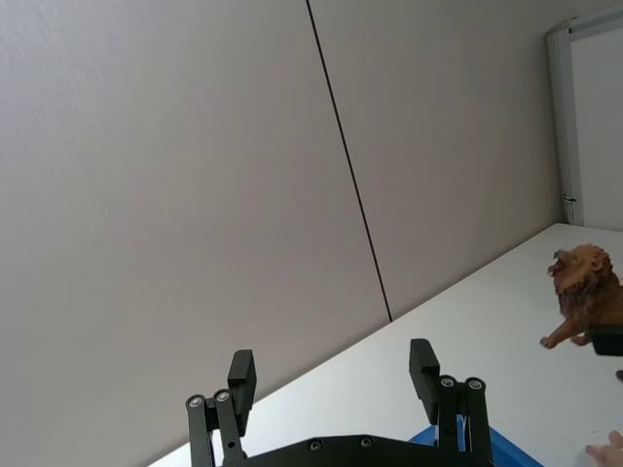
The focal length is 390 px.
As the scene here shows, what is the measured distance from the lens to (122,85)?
0.41 metres

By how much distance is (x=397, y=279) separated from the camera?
2.012ft

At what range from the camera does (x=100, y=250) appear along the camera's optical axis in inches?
16.65

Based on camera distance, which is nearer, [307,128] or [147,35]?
[147,35]

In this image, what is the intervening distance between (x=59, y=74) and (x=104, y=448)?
0.42m

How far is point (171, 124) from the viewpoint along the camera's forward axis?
43.5cm

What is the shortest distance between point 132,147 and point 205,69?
0.401 feet

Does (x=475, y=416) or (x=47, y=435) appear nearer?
(x=475, y=416)

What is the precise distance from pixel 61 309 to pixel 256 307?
8.77 inches

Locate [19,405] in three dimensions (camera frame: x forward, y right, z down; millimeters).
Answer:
(411, -317, 191)

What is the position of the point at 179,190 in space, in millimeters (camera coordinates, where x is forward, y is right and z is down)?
(450, -157, -44)

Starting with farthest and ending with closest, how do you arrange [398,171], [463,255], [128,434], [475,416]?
[463,255] > [398,171] > [128,434] > [475,416]

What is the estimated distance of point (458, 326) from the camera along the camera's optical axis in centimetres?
55.5

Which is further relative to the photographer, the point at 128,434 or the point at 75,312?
the point at 128,434

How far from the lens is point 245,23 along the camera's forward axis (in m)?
0.45

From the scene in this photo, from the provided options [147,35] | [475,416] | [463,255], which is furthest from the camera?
[463,255]

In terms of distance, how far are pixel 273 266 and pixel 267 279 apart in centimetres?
2.0

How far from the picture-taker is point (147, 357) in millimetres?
463

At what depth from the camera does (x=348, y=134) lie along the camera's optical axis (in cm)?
53.6

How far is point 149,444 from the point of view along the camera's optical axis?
0.48 meters

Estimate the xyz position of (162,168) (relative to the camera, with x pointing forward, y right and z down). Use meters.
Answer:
(0.438, -0.173, -0.068)

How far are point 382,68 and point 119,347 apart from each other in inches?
19.68

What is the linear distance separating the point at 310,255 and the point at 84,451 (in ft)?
1.18
